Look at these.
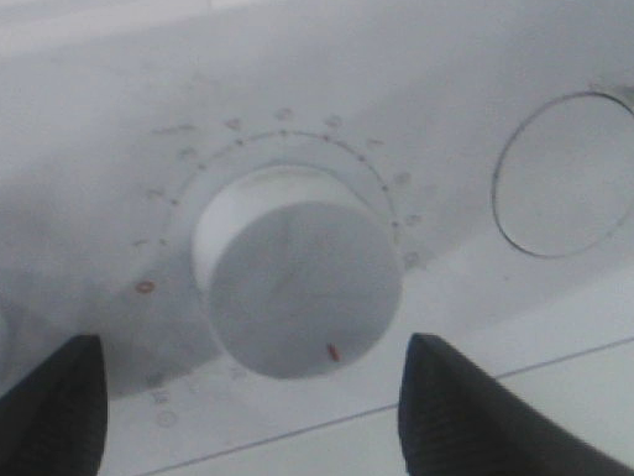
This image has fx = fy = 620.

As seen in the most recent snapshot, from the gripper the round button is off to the right.
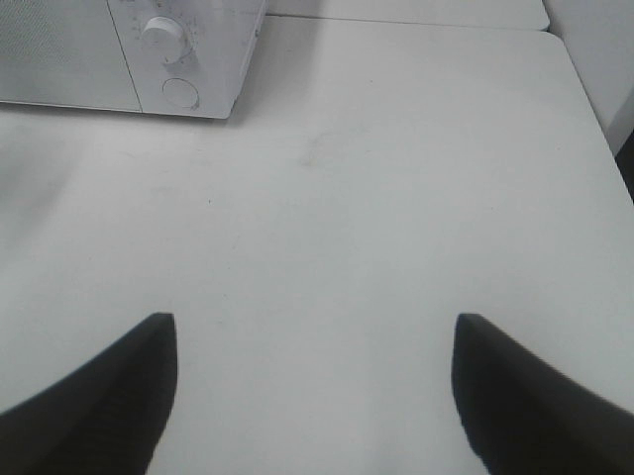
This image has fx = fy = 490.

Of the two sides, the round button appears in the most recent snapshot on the left.
